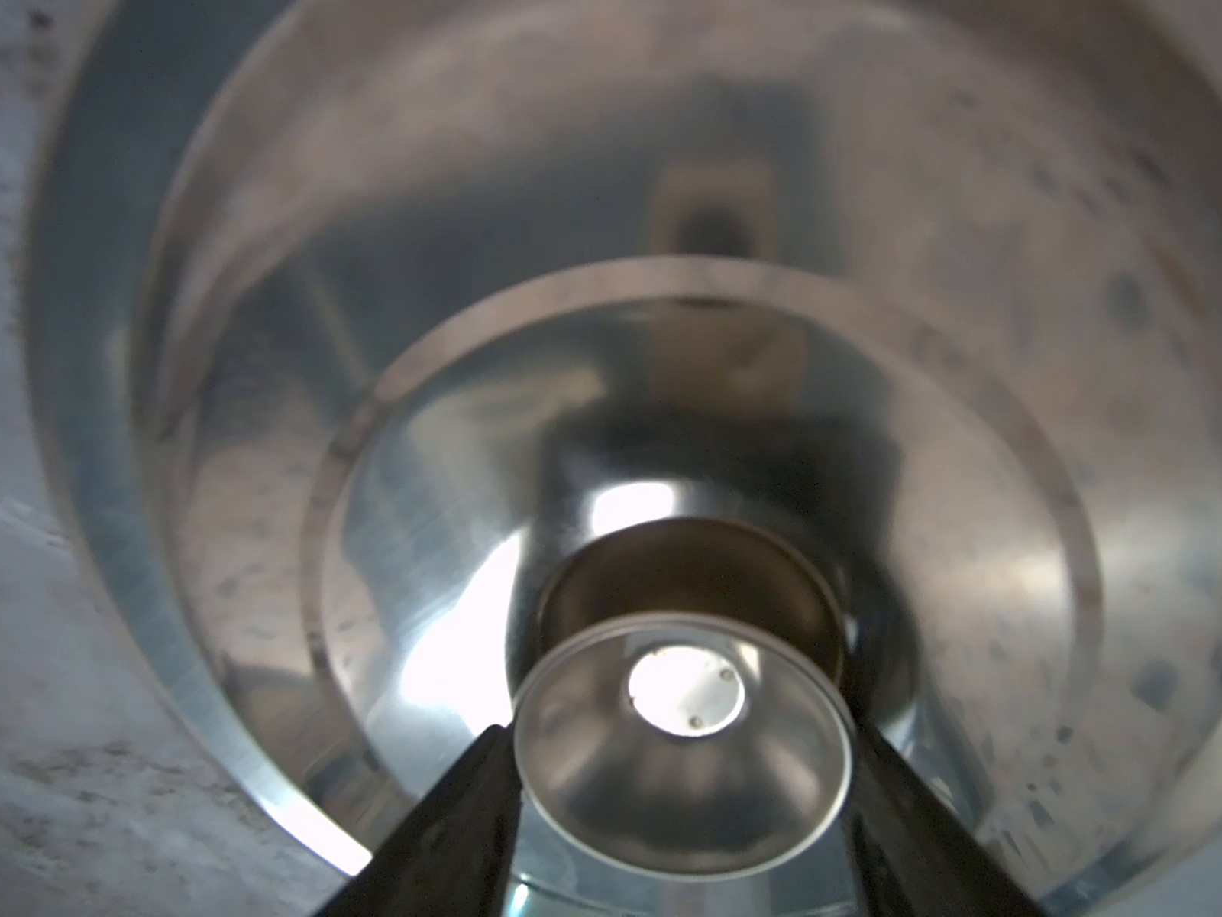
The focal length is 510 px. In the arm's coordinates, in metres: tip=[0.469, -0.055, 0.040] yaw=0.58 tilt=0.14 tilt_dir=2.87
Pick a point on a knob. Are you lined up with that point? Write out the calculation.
Knob: pixel (681, 785)
Going straight down, the gripper lands at: (685, 740)
Gap right in the image ≈ 0.000 m
Gap up in the image ≈ -0.007 m
Image right, in the arm's axes = (cos(yaw), sin(yaw)) = (cos(0.58), sin(0.58)) = (0.836, 0.548)
Image up, in the arm's axes = (-sin(yaw), cos(yaw)) = (-0.548, 0.836)
Move = gap right × image right + gap up × image up = 0.000 × (0.836, 0.548) + (-0.007) × (-0.548, 0.836) = (0.004, -0.006) m
Target = tip + move = (0.469, -0.055) + (0.004, -0.006) = (0.473, -0.061) m
Length of the move = √(0.004² + (-0.006)²) = 0.007 m
Lined up (within 0.02 m)? 0.007 < 0.02, so yes
